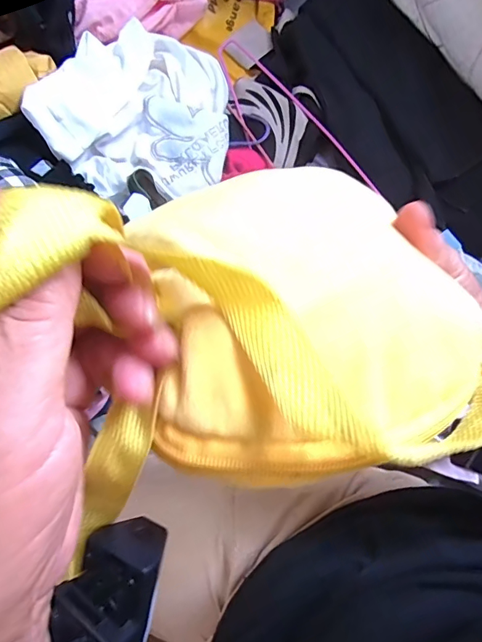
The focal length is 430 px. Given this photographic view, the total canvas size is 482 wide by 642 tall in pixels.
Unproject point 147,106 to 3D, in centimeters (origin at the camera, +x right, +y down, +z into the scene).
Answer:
(-13.8, -31.5, 63.3)

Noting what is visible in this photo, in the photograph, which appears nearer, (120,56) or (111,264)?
(111,264)

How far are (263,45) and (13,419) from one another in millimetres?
779

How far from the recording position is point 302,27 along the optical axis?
691mm

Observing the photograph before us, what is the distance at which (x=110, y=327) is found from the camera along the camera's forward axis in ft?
0.466

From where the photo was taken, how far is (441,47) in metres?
0.664

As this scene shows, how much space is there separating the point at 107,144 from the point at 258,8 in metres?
0.373

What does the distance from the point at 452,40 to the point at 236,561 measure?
2.414ft

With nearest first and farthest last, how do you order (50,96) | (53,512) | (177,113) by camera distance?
(53,512) < (50,96) < (177,113)

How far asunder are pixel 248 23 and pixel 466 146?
16.76 inches

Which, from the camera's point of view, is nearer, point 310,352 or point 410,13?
point 310,352

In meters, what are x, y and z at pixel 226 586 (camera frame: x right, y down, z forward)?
(-0.013, 0.237, 0.384)

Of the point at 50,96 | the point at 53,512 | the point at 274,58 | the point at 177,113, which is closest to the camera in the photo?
the point at 53,512

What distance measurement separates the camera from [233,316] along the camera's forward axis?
0.487 ft

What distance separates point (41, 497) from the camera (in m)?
0.114

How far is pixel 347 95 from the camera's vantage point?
2.114 feet

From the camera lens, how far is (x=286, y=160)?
2.102 ft

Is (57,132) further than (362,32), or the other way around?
(362,32)

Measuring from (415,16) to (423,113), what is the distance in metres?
0.190

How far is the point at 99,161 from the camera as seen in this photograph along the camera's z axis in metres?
0.615

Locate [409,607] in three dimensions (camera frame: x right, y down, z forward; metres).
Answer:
(0.100, 0.171, 0.256)

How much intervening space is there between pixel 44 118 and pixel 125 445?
55.3cm

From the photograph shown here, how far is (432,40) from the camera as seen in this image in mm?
670
